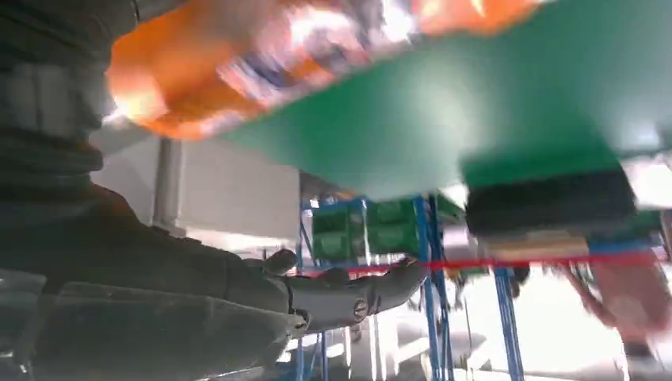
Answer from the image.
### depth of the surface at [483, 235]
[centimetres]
About 70.1cm.

